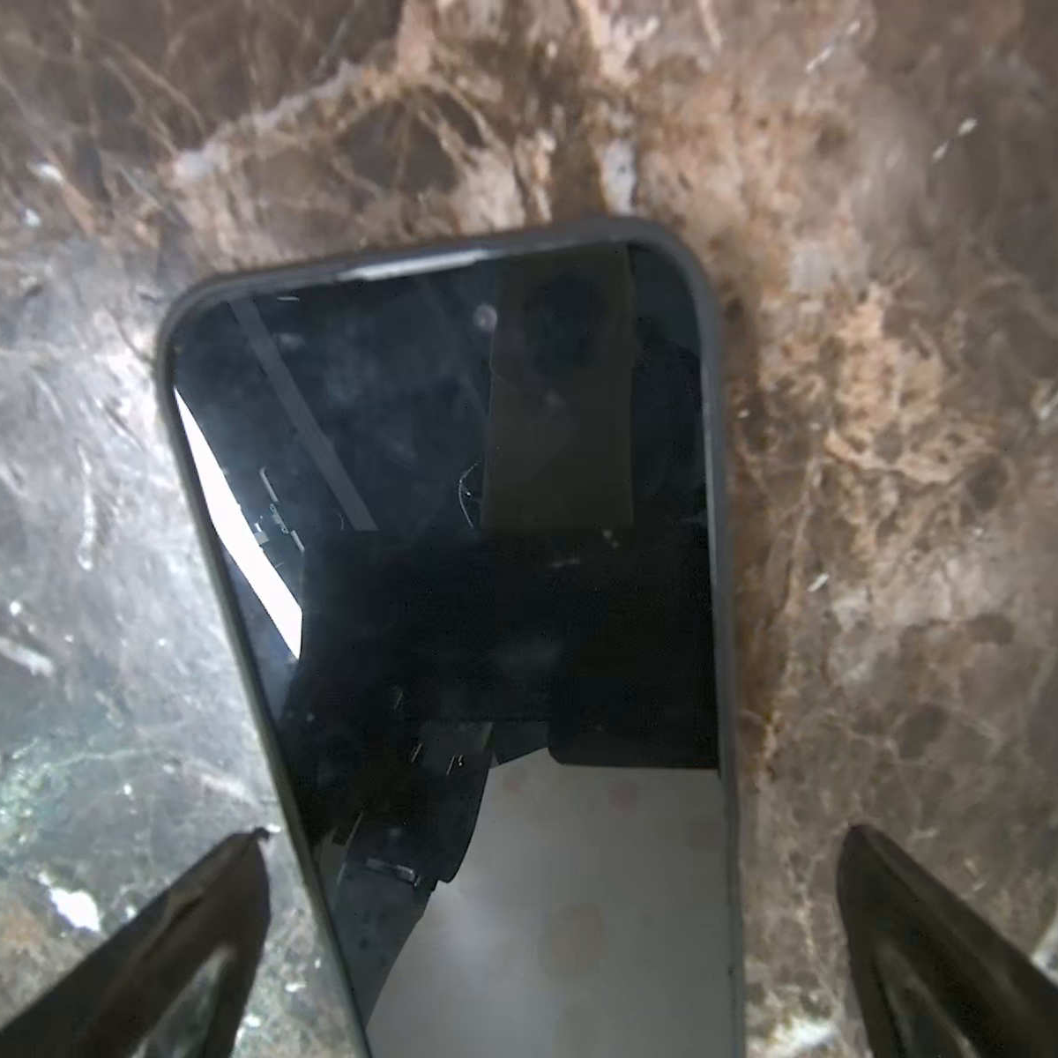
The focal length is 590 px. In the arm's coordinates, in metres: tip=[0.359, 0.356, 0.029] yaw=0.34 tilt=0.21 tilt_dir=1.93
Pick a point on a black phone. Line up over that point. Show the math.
Black phone: at (456, 549)
Spot straight below the gripper: (546, 799)
Offset right in the image ≈ -0.014 m
Offset up in the image ≈ 0.044 m
Image right, in the arm's axes = (cos(yaw), sin(yaw)) = (cos(0.34), sin(0.34)) = (0.943, 0.333)
Image up, in the arm's axes = (-sin(yaw), cos(yaw)) = (-0.333, 0.943)
Move = offset right × image right + offset up × image up = -0.014 × (0.943, 0.333) + 0.044 × (-0.333, 0.943) = (-0.028, 0.037) m
Goal = tip + move = (0.359, 0.356) + (-0.028, 0.037) = (0.331, 0.393) m
Length of the move = √((-0.028)² + 0.037²) = 0.046 m
Lined up before the move (within 0.02 m)? 0.046 ≥ 0.02, so no
